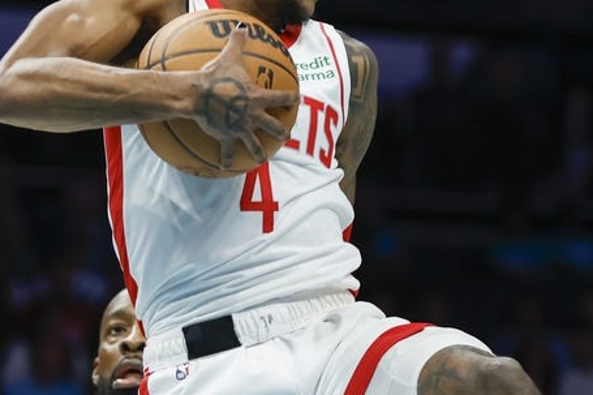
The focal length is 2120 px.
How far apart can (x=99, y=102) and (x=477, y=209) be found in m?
12.7

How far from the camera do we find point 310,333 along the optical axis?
497cm

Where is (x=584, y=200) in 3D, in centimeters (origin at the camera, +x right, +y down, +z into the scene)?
(237, 2, 1745)

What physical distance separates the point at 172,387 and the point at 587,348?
9.57 meters

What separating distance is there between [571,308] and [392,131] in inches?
85.4

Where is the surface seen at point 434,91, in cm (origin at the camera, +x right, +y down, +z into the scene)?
(111, -85, 1703)

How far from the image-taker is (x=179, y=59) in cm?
473

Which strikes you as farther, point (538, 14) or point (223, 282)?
point (538, 14)

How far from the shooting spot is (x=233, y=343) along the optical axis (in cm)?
494

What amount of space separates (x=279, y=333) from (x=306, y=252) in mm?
219

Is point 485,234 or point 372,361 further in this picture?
point 485,234

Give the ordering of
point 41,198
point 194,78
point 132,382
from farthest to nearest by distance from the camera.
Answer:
point 41,198
point 132,382
point 194,78

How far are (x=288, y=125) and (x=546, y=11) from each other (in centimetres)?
1421

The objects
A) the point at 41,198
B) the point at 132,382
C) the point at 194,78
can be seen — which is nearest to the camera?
the point at 194,78

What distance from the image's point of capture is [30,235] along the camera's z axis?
15.4 meters

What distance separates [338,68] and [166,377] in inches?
35.6

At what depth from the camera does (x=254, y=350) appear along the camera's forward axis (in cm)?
492

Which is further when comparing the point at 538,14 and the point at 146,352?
the point at 538,14

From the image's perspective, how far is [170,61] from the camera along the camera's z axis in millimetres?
4741

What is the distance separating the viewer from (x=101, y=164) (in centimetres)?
1646

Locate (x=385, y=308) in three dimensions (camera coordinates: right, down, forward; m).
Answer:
(0.59, 0.74, 14.07)

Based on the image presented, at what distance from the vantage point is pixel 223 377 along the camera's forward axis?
4896mm

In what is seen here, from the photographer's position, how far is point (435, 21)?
18.6 metres
